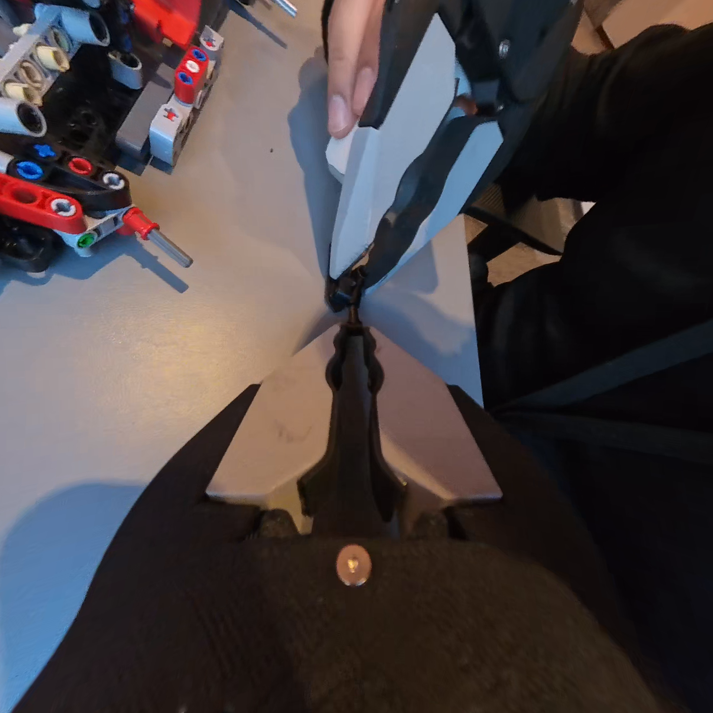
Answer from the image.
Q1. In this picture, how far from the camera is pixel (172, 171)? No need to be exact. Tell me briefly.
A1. Around 13 cm.

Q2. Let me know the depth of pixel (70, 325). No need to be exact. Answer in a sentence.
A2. It's about 10 cm away.

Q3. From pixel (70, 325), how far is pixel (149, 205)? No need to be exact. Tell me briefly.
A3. 6 cm or so.

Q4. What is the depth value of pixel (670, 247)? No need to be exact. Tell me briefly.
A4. 19 cm.

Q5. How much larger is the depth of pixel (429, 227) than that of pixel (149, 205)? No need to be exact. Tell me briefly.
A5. Around 3 cm, I think.

